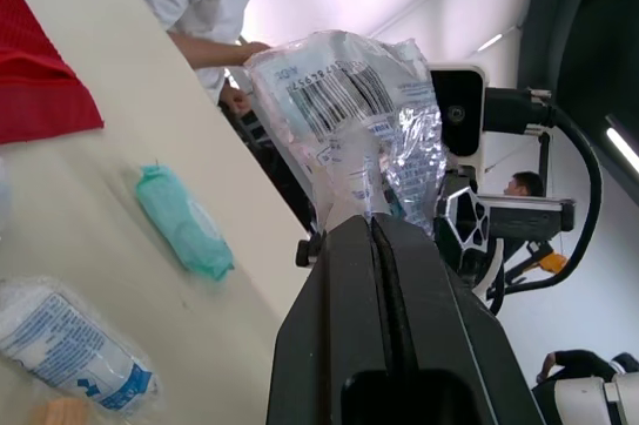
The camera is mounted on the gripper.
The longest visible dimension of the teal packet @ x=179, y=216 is 0.101 m.
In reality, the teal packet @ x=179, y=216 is 0.033 m wide.
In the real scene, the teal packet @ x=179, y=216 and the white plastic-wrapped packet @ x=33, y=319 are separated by 0.150 m, point to point.
